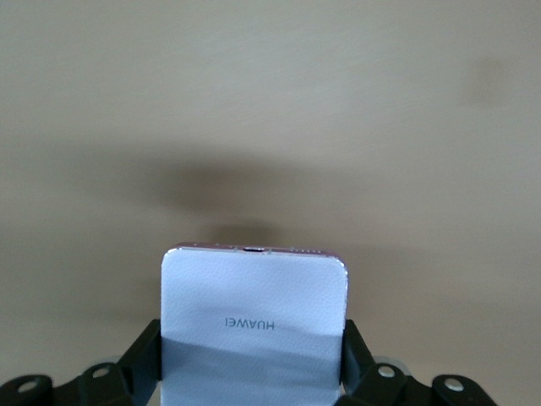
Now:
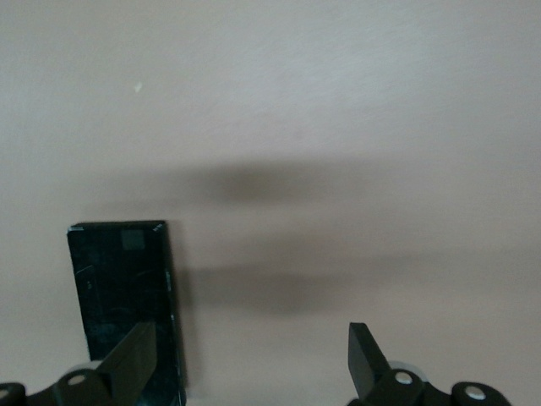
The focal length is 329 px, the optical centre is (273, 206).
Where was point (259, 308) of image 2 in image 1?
[27, 307]
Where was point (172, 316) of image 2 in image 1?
out of view
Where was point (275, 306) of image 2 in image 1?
[47, 309]
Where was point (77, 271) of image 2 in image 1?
out of view
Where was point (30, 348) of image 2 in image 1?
out of view
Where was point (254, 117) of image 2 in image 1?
[56, 100]
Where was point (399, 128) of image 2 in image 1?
[211, 156]
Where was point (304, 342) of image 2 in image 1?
[74, 354]
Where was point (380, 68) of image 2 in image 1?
[202, 90]
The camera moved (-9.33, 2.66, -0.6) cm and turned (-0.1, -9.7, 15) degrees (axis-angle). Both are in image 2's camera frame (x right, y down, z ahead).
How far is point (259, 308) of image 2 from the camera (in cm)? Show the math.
Match in image 1: (27, 307)
Lens distortion: small
With the camera's turn undone = (27, 307) rotated by (0.1, 9.7, -15) degrees = (134, 345)
Shift in x = 134 - 259 = -125 px
Pixels from centre = 134 - 273 = -139 px
Depth = (focal length * move right - pixels from centre * move ahead) / shift = (329 * (-9.33) - (-139) * (-0.6)) / (-125) = (-3069.57 - 83.4) / (-125) = -3152.97 / (-125) = 25.2 cm
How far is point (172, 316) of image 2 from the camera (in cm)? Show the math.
Match in image 1: out of view, so can't triangulate
Estimated depth ~ 24.2 cm
